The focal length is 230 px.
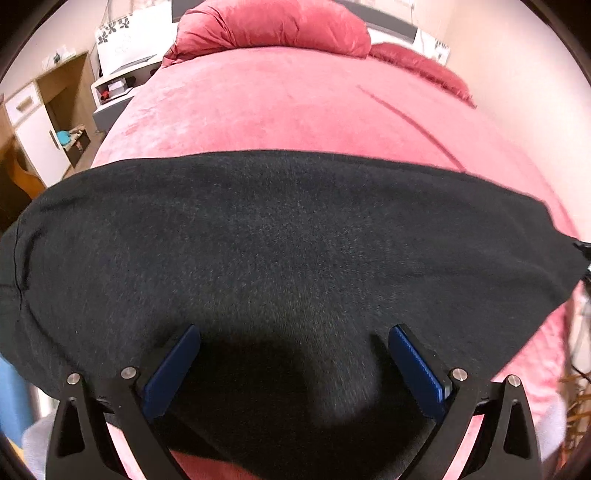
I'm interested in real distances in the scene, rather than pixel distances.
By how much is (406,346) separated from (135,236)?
174mm

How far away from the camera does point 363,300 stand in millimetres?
128

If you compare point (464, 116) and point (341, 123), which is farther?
point (464, 116)

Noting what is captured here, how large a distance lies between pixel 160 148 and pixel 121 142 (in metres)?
0.098

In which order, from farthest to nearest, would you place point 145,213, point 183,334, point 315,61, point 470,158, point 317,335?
point 315,61 → point 470,158 → point 145,213 → point 317,335 → point 183,334

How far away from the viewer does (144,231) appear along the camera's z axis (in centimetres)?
13.2

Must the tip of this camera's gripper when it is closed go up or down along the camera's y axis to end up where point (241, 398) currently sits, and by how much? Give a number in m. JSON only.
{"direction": "down", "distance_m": 0.037}

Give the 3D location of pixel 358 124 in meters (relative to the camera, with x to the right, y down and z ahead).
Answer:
(0.091, -0.185, 0.271)

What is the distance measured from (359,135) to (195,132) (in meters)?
0.206

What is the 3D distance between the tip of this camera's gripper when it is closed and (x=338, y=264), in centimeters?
4.2

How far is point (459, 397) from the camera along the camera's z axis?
0.172 feet

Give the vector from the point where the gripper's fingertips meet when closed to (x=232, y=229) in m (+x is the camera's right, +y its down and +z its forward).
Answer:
(-0.038, -0.052, 0.010)

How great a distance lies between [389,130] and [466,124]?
0.442 metres

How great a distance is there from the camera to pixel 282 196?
0.156 metres

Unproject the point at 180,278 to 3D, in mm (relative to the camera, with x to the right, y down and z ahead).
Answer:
(-65, 13, 121)

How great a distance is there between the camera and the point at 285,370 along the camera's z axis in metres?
0.107

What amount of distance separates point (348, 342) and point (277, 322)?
0.040 meters

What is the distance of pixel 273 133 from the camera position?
23.6cm

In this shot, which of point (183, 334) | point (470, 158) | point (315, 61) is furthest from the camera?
point (315, 61)

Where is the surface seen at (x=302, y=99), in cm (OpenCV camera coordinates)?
(1.5, -24.6, 29.6)

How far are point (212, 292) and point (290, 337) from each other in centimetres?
4.9

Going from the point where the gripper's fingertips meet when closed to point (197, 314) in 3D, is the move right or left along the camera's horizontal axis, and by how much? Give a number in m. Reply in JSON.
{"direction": "left", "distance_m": 0.051}

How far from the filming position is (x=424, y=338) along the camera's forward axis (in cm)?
12.2

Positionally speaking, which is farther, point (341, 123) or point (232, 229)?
point (341, 123)

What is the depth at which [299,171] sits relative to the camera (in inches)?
6.53

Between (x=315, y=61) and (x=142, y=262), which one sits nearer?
(x=142, y=262)

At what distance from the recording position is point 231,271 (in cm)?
12.8
